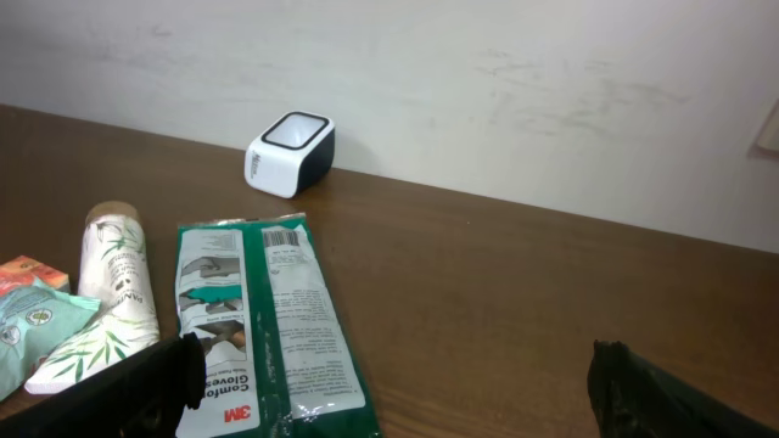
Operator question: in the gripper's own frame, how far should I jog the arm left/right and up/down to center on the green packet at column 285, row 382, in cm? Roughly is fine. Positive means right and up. [-7, -14]
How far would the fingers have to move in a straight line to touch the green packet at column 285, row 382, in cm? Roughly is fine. 20
